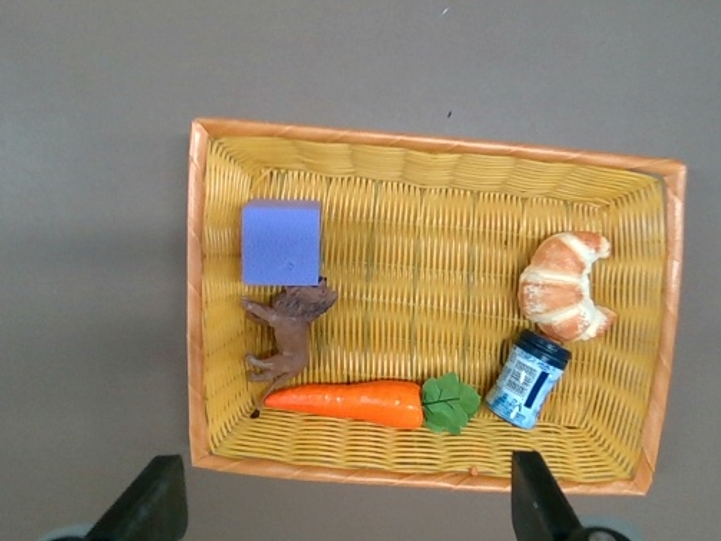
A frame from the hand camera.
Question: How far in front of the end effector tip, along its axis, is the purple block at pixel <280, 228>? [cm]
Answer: approx. 26.9 cm

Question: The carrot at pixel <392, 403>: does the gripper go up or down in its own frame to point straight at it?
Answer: down

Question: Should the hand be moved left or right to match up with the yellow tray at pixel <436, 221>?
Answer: right

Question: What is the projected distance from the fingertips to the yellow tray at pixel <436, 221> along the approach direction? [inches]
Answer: approx. 13.3 in

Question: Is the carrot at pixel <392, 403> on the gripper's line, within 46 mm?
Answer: no

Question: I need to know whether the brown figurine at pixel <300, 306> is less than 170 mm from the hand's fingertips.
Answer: no

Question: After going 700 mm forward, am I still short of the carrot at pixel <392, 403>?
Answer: no

